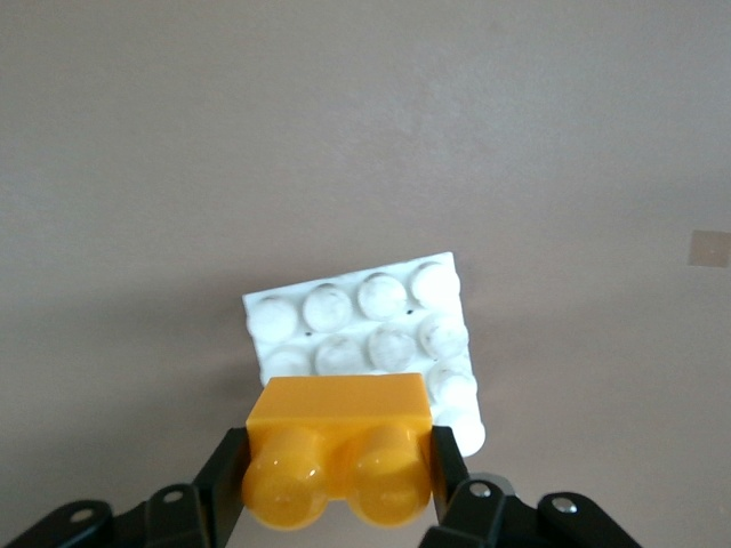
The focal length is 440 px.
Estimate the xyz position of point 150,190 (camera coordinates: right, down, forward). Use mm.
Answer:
(-125, -51, 252)

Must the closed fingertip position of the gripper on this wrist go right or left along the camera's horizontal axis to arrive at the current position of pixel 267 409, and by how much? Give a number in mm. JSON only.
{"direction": "left", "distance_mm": 26}

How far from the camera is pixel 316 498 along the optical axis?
0.440 ft

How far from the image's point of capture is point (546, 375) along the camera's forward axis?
0.288 meters

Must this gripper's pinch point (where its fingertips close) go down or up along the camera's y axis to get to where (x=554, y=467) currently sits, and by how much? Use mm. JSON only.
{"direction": "down", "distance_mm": 66}

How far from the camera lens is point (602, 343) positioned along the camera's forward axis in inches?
11.33

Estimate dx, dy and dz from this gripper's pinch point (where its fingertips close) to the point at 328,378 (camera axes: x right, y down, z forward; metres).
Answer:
(-0.007, -0.021, 0.019)

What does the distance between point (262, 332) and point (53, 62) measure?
0.186m

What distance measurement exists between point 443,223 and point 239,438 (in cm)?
17.4

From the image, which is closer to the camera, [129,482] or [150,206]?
[150,206]

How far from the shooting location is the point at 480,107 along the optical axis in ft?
0.854

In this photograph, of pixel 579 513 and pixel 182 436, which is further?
pixel 182 436

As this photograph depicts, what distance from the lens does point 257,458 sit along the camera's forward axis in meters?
0.139

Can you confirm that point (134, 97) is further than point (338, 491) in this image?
Yes

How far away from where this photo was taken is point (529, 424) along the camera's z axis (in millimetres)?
292

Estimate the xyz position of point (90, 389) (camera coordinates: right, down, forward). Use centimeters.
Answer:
(-16.9, 6.7, 26.6)

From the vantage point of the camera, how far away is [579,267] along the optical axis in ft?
0.916

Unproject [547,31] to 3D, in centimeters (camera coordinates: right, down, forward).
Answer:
(10.5, -14.5, 25.7)

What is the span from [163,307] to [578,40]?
0.292 meters

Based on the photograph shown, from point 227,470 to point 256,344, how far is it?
0.441ft

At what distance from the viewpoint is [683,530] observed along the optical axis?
31.3 cm

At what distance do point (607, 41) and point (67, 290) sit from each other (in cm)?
35.0

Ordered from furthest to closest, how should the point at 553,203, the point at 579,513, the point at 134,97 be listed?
the point at 553,203
the point at 134,97
the point at 579,513

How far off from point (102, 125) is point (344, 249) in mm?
152

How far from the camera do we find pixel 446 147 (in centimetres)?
26.2

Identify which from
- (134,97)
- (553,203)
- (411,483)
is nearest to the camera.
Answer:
(411,483)

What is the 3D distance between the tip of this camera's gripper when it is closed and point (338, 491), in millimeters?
20
